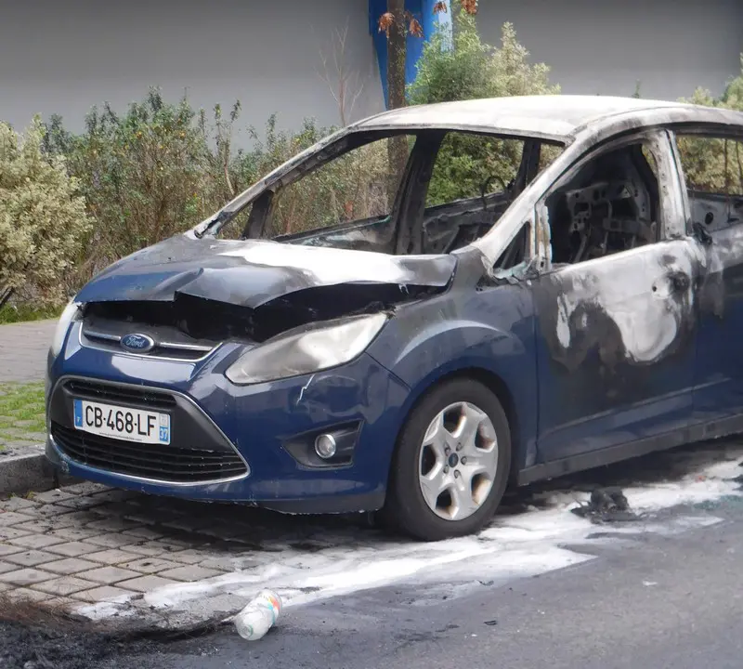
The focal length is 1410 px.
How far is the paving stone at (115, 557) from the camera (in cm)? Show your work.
Edges: (83, 557), (140, 557)
True span ≈ 21.5 cm
Span in the image = 140 − 83 = 57 px
Depth = focal length × true span / span in the image = 1410 × 21.5 / 57 = 531.8 cm
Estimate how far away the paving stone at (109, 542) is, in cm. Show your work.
Edges: (83, 542), (139, 538)
True span ≈ 22.5 cm
Span in the image = √((139 − 83)² + (542 − 538)²) = 56 px
Depth = focal length × true span / span in the image = 1410 × 22.5 / 56 = 566.5 cm
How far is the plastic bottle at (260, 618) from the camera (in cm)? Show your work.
Edges: (278, 596), (239, 636)
True span ≈ 17.7 cm
Span in the image = √((278 − 239)² + (636 − 596)²) = 56 px
Depth = focal length × true span / span in the image = 1410 × 17.7 / 56 = 445.7 cm
